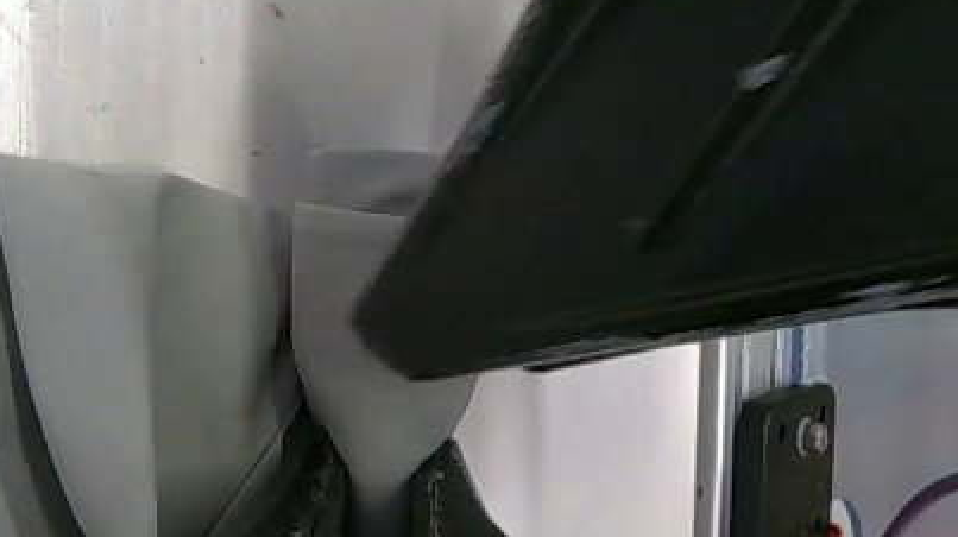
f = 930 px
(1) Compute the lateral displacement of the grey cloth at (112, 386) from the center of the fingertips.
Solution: Probably 1.3 inches to the left.
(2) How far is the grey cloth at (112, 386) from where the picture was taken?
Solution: About 4.6 inches from the camera.
